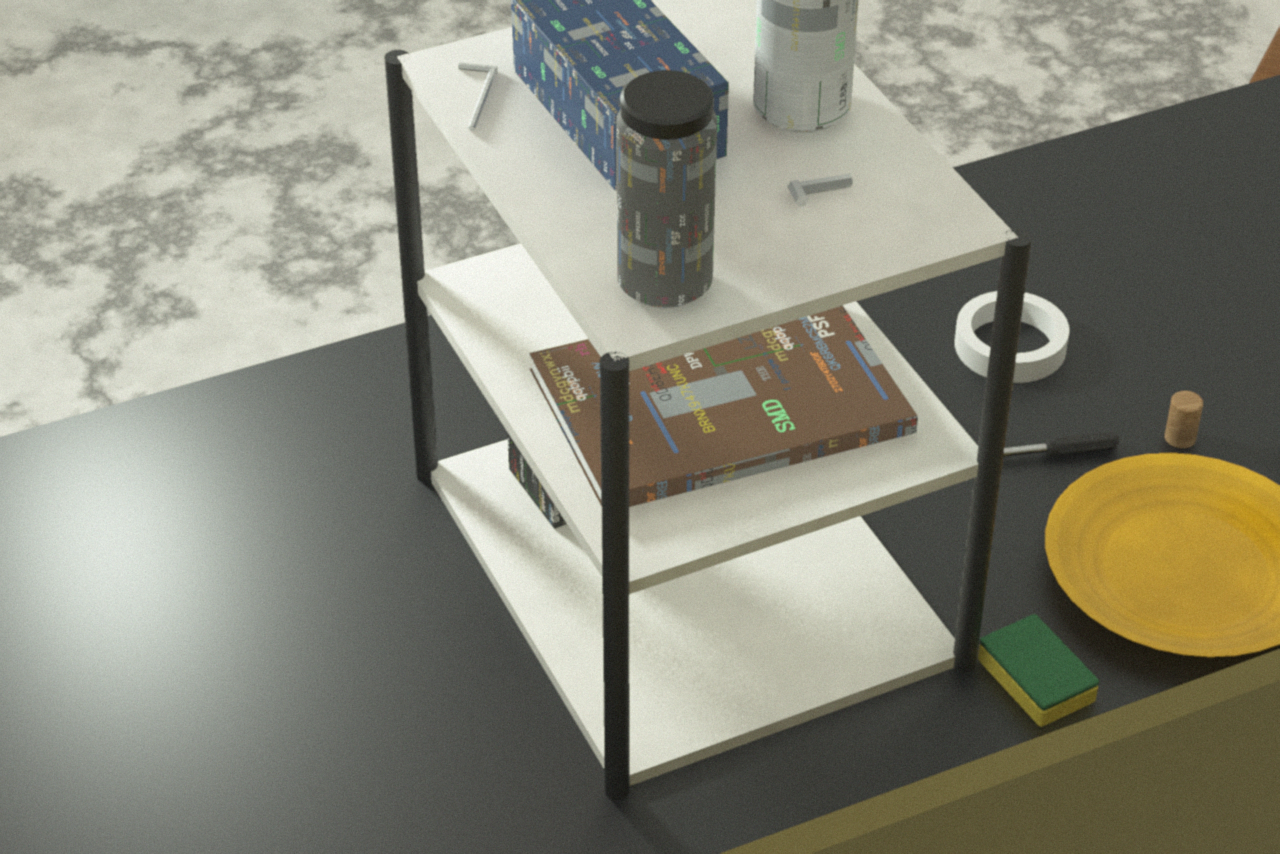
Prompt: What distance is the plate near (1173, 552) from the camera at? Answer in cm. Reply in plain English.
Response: I'd estimate 215 cm.

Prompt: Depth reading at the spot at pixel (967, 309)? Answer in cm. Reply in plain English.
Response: 236 cm from the camera.

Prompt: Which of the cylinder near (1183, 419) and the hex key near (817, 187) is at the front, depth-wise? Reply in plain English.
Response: The hex key is in front.

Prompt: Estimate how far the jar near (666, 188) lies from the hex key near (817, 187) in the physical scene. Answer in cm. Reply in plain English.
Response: approx 20 cm

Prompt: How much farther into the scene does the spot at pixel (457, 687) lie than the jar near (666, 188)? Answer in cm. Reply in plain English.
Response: Estimated 40 cm.

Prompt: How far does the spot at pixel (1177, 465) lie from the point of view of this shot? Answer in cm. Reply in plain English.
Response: The spot at pixel (1177, 465) sits about 221 cm away.

